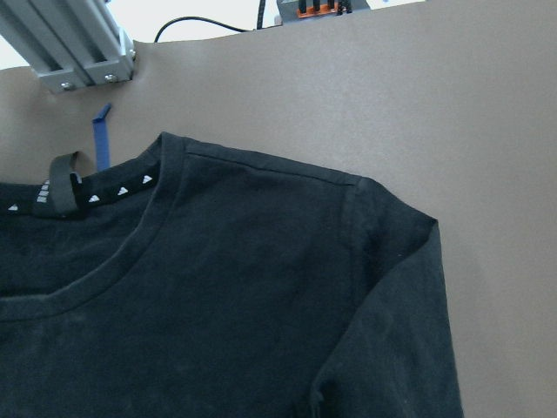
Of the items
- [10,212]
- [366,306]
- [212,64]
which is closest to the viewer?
[366,306]

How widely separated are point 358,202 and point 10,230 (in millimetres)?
242

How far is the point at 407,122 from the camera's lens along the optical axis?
0.985 feet

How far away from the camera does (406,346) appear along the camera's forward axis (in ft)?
0.804

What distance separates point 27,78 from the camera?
0.316m

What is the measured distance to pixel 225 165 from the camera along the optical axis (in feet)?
0.943

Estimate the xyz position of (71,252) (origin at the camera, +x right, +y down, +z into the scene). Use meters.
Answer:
(-0.141, 0.030, 0.274)

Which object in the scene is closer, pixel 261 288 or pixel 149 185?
pixel 261 288

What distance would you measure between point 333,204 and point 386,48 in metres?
0.139

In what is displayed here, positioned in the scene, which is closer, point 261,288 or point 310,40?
point 261,288

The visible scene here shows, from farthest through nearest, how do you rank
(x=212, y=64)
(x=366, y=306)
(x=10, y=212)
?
1. (x=212, y=64)
2. (x=10, y=212)
3. (x=366, y=306)

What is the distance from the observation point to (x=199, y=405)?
0.246m

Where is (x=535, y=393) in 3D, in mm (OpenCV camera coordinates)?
(156, 113, 244)

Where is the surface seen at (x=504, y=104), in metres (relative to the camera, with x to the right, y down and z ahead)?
(0.169, -0.077, 0.302)

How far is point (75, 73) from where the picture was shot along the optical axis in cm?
29.4

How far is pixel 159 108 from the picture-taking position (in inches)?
12.12

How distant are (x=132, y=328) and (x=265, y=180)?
132mm

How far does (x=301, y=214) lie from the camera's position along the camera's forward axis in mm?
280

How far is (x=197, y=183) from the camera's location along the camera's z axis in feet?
0.931

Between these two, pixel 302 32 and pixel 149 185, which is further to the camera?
pixel 302 32

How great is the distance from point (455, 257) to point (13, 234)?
0.994ft

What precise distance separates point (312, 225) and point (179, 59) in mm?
170

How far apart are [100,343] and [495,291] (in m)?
0.257
